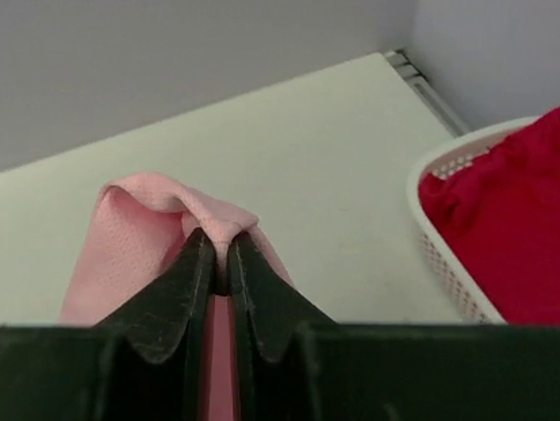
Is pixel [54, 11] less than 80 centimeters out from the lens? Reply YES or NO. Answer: YES
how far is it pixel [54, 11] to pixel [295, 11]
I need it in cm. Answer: 30.2 centimeters
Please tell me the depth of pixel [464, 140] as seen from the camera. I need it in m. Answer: 0.578 meters
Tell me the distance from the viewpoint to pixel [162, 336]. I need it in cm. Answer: 7.5 centimeters
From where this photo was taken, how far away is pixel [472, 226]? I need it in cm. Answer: 57.1 centimeters
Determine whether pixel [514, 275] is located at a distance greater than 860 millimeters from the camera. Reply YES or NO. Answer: NO
